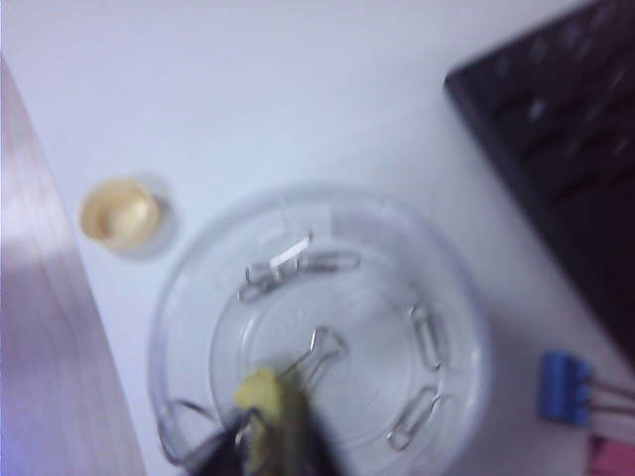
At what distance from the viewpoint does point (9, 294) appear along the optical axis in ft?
0.81

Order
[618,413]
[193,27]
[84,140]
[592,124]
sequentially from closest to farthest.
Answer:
1. [618,413]
2. [592,124]
3. [84,140]
4. [193,27]

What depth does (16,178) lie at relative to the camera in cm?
25.3

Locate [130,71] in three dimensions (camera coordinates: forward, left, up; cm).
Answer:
(24.7, 10.5, 9.0)

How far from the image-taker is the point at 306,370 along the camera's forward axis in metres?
0.19

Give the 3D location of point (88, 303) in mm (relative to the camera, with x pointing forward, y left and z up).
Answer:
(208, 107, -31)

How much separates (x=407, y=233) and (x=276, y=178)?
0.226ft

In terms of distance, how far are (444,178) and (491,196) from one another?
23mm

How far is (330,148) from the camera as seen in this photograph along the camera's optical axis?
22.6cm

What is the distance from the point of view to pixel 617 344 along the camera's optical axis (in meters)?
0.18

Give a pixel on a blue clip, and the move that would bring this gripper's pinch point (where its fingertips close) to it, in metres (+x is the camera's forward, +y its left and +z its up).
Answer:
(566, 388), offset (0.078, -0.102, -0.021)

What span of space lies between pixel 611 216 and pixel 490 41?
4.72 inches

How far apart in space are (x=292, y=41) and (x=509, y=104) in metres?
0.12

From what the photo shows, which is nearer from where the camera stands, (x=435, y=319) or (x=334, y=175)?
(x=435, y=319)

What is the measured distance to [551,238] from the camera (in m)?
0.20

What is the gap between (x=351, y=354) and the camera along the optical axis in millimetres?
190

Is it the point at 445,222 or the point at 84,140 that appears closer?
the point at 445,222

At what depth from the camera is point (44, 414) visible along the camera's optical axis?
0.23m
